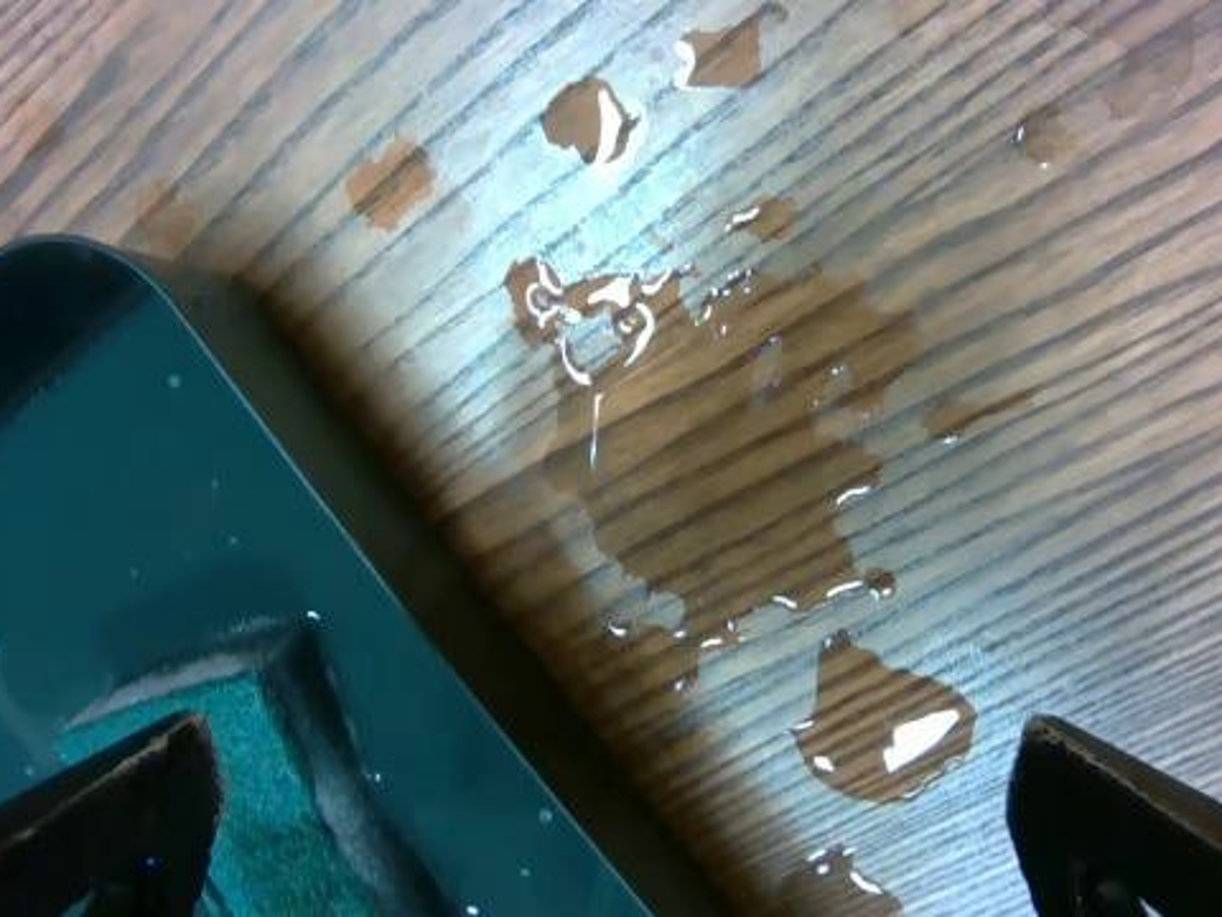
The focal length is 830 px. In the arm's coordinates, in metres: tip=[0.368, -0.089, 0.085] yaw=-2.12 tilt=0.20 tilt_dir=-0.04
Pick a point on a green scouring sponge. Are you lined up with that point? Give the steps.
Green scouring sponge: at (309, 854)
Going straight down, the gripper lands at: (654, 512)
Error right in the picture ≈ -0.073 m
Error up in the picture ≈ -0.074 m
Picture right, in the arm's axes = (cos(yaw), sin(yaw)) = (cos(-2.12), sin(-2.12)) = (-0.522, -0.853)
Picture up, in the arm's axes = (-sin(yaw), cos(yaw)) = (0.853, -0.522)
Move = error right · picture right + error up · picture up = -0.073 · (-0.522, -0.853) + (-0.074) · (0.853, -0.522) = (-0.025, 0.101) m
New position = tip + move = (0.368, -0.089) + (-0.025, 0.101) = (0.343, 0.012) m
Distance to move = √((-0.025)² + 0.101²) = 0.104 m
Lined up (within 0.02 m)? 0.104 ≥ 0.02, so no
